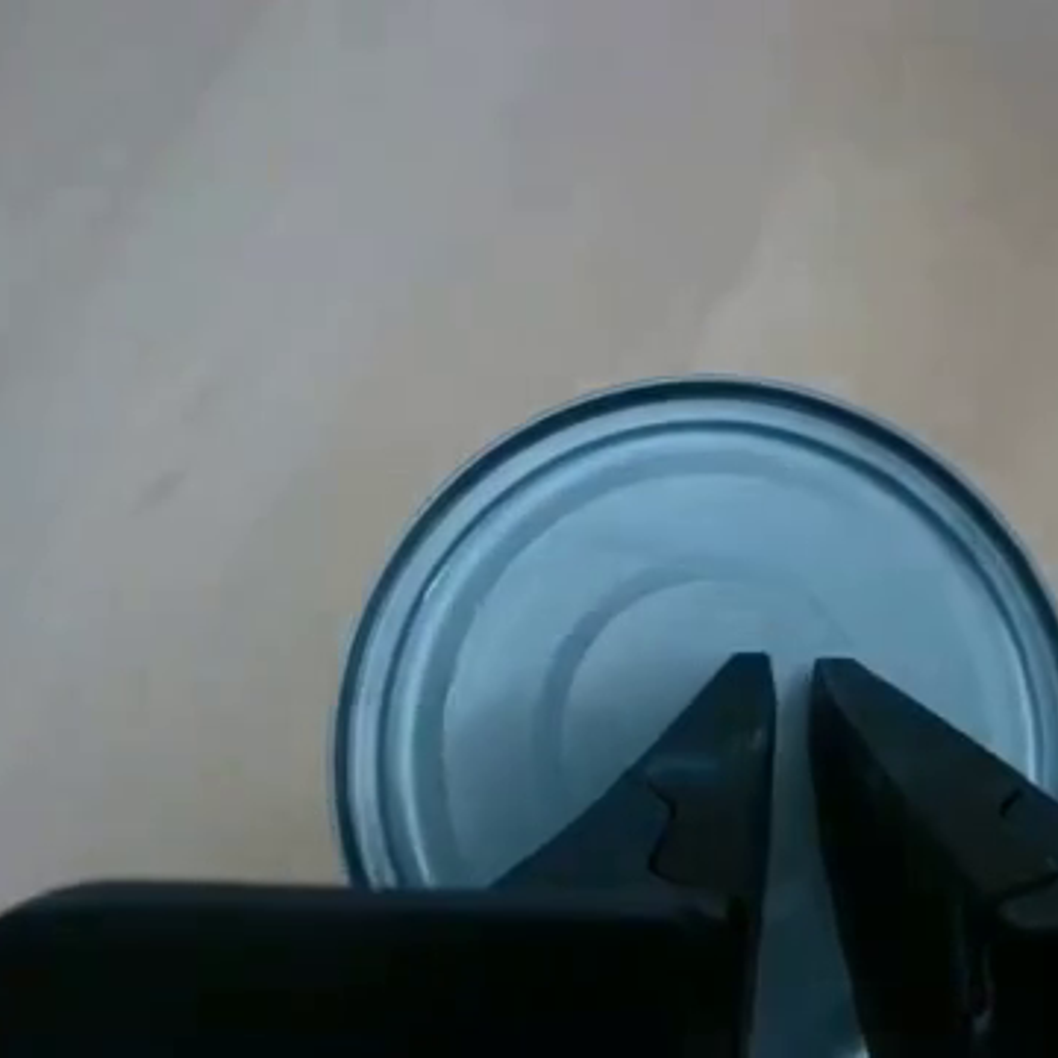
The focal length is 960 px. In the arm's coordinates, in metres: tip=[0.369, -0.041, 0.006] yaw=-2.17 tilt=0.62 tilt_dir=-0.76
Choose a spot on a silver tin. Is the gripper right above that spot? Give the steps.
Silver tin: pixel (639, 603)
Where the gripper would land: (738, 720)
Gap right in the picture ~ -0.013 m
Gap up in the picture ~ 0.017 m
Picture right, in the arm's axes = (cos(yaw), sin(yaw)) = (cos(-2.17), sin(-2.17)) = (-0.564, -0.826)
Picture up, in the arm's axes = (-sin(yaw), cos(yaw)) = (0.826, -0.564)
Move = gap right * picture right + gap up * picture up = -0.013 * (-0.564, -0.826) + 0.017 * (0.826, -0.564) = (0.021, 0.001) m
New position = tip + move = (0.369, -0.041) + (0.021, 0.001) = (0.390, -0.040) m
Distance to move = sqrt(0.021**2 + 0.001**2) = 0.021 m
Lined up (within 0.02 m)? 0.021 >= 0.02, so no
